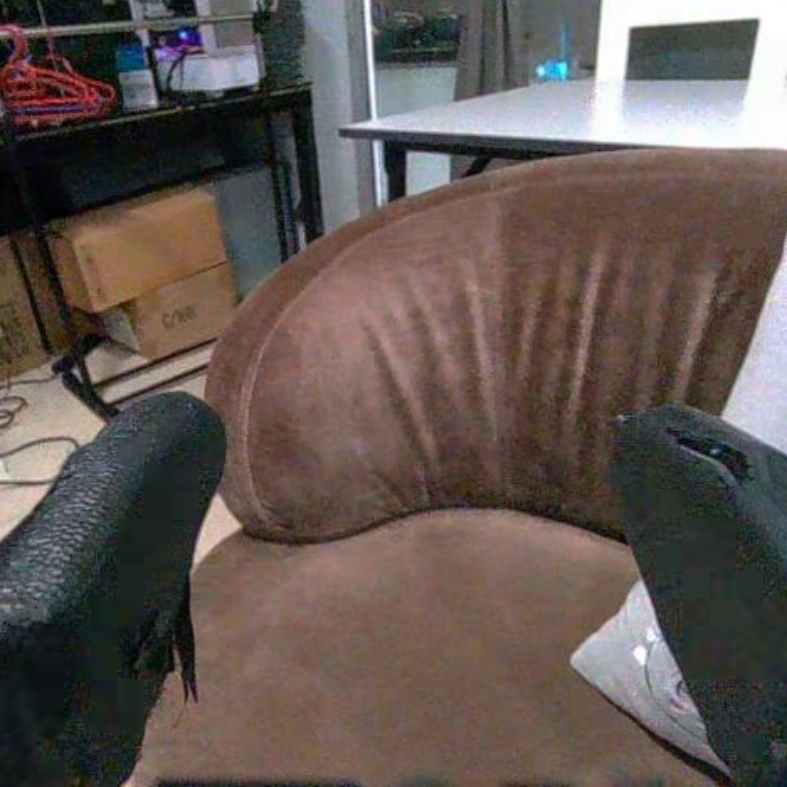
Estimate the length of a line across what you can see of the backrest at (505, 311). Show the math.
Real size ≈ 36.8 cm
Endpoints: (503, 170), (509, 507)
Size in the image = √((509 − 503)² + (507 − 170)²) = 337 px
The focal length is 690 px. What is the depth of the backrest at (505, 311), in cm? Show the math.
Distance from the camera = focal length × real size ÷ size in the image = 690 × 36.8 ÷ 337 = 75.3 cm
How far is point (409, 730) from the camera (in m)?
0.509
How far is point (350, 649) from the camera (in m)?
0.582
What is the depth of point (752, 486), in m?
0.071
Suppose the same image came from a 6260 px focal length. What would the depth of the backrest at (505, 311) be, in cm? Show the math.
Distance from the camera = focal length × real size ÷ size in the image = 6260 × 36.8 ÷ 337 = 683.6 cm
